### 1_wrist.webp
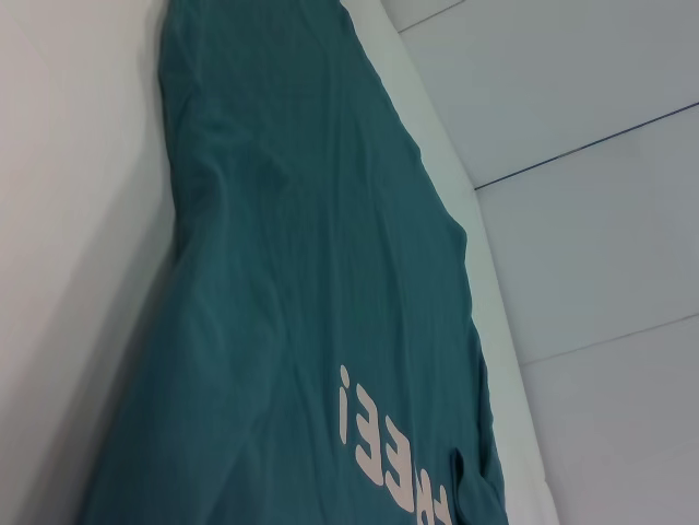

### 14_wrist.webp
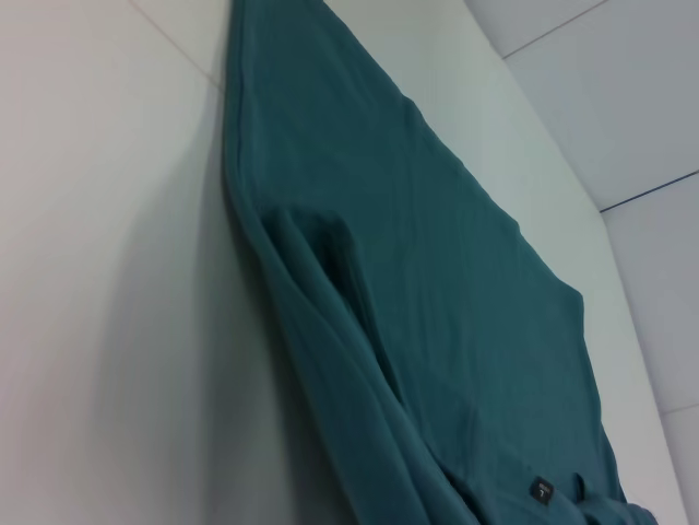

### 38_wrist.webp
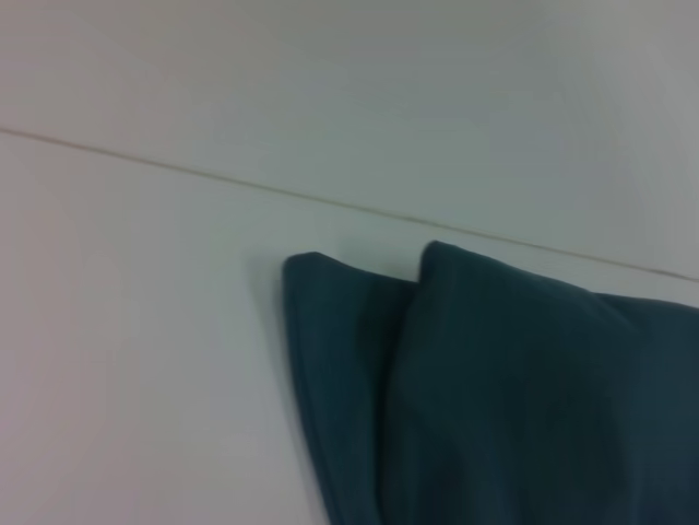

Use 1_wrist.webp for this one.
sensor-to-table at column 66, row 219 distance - 8 inches
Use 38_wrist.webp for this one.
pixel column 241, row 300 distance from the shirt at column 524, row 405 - 4 inches
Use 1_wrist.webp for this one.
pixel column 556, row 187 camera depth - 48 inches
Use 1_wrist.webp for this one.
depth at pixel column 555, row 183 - 49 inches
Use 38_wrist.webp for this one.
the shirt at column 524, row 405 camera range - 10 inches
